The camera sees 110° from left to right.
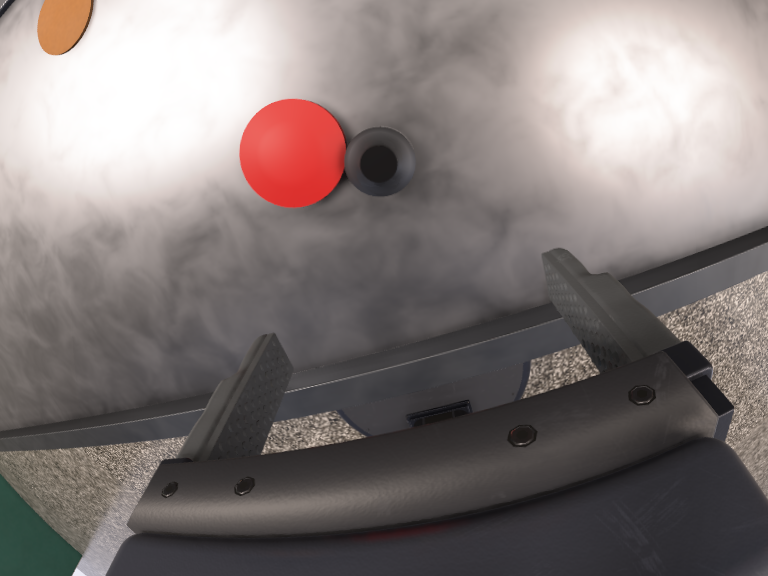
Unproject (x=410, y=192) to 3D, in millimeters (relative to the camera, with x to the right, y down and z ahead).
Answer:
(21, -75, 305)

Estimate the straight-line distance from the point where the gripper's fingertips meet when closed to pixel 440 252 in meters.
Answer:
0.178

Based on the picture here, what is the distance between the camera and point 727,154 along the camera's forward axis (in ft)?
0.868

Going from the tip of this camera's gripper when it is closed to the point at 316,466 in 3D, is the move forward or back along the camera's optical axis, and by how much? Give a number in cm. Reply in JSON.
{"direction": "back", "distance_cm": 9.0}

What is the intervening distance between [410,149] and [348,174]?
0.049m

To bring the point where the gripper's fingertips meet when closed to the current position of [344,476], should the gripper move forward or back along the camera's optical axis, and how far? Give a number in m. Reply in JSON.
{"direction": "back", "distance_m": 0.094}

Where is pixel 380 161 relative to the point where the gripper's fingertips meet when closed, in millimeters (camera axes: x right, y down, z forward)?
(-12, -98, 110)

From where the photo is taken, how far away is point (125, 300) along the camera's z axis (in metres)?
0.362

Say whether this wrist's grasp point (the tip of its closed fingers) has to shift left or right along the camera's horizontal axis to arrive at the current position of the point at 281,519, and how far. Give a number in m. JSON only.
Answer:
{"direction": "left", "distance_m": 0.027}

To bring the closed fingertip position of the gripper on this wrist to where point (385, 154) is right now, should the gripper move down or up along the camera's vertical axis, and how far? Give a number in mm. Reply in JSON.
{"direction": "up", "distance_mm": 103}

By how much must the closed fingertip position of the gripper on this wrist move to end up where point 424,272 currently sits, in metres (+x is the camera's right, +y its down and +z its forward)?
(0.024, -0.024, 0.177)

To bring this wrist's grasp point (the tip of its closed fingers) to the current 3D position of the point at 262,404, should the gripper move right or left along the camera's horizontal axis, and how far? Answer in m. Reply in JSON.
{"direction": "left", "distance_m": 0.054}

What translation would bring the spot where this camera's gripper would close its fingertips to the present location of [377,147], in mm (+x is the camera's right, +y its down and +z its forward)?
(-14, -107, 106)

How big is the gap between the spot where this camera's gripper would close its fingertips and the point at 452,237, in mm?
178

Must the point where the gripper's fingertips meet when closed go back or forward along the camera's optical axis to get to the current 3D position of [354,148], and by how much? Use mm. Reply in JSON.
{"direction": "forward", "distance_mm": 116}

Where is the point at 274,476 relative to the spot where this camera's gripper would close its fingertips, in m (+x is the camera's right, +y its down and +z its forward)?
(-0.030, 0.024, -0.090)

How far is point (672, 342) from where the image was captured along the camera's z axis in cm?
7.4

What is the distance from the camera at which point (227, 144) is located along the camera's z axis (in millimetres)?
294

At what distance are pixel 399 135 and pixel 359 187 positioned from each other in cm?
4.8

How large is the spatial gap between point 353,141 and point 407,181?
4.9cm
